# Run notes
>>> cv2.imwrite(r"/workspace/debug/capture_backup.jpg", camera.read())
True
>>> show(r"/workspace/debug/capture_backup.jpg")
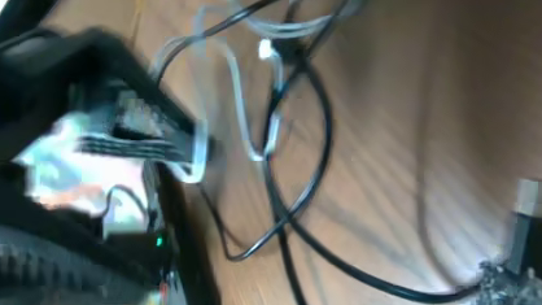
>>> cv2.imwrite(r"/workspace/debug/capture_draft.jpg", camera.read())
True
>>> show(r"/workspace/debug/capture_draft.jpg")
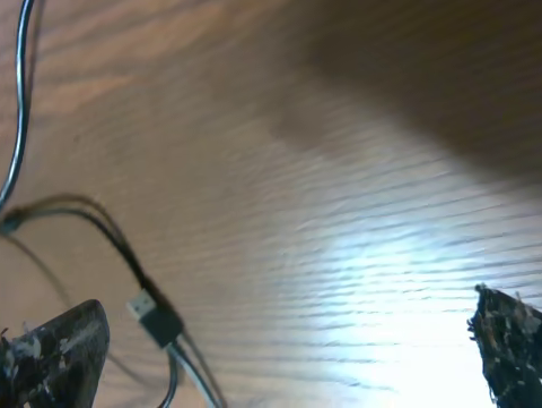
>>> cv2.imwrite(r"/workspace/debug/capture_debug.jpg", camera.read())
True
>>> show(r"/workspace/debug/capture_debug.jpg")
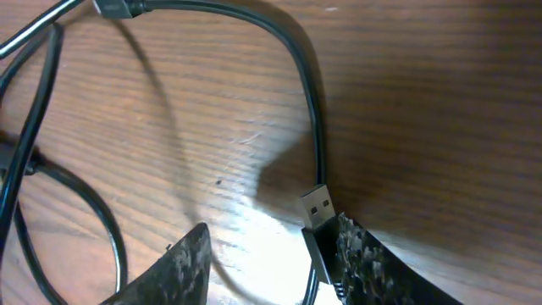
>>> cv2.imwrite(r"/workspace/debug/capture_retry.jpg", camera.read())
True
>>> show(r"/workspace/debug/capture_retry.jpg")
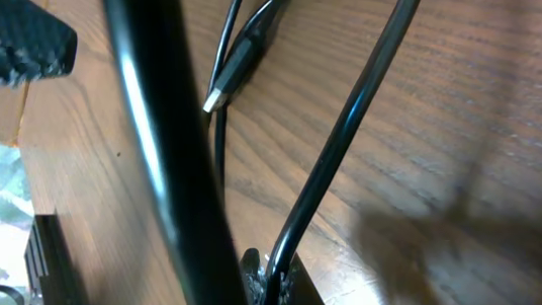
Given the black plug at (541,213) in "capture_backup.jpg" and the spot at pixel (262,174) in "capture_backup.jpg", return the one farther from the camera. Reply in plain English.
Of the black plug at (541,213) in "capture_backup.jpg" and the spot at pixel (262,174) in "capture_backup.jpg", the camera is farther from the spot at pixel (262,174) in "capture_backup.jpg".
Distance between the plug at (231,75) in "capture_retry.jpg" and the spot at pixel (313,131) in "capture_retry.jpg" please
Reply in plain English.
The Euclidean distance from the plug at (231,75) in "capture_retry.jpg" to the spot at pixel (313,131) in "capture_retry.jpg" measures 56 mm.
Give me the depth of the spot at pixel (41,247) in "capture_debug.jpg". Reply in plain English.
The spot at pixel (41,247) in "capture_debug.jpg" appears at a camera distance of 185 mm.
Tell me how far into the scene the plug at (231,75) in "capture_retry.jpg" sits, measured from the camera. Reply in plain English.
The distance from the camera to the plug at (231,75) in "capture_retry.jpg" is 162 mm.
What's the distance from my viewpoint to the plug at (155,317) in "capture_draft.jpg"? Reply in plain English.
The plug at (155,317) in "capture_draft.jpg" appears at a camera distance of 203 mm.
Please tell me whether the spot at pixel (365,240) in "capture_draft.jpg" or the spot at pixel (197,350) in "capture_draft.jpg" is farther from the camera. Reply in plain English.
Between the spot at pixel (365,240) in "capture_draft.jpg" and the spot at pixel (197,350) in "capture_draft.jpg", the more distant from the lens is the spot at pixel (197,350) in "capture_draft.jpg".
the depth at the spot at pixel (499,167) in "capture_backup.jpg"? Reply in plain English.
From the look of it, the spot at pixel (499,167) in "capture_backup.jpg" is 160 mm from the camera.
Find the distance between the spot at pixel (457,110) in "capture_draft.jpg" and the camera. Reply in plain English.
The spot at pixel (457,110) in "capture_draft.jpg" lies at roughly 128 mm from the camera.
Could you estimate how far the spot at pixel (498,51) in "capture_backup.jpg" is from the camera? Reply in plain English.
The distance between the lens and the spot at pixel (498,51) in "capture_backup.jpg" is 164 mm.
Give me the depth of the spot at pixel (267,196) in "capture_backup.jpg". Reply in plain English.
The distance from the camera to the spot at pixel (267,196) in "capture_backup.jpg" is 320 mm.
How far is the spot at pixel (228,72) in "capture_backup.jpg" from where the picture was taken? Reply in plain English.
The spot at pixel (228,72) in "capture_backup.jpg" appears at a camera distance of 405 mm.
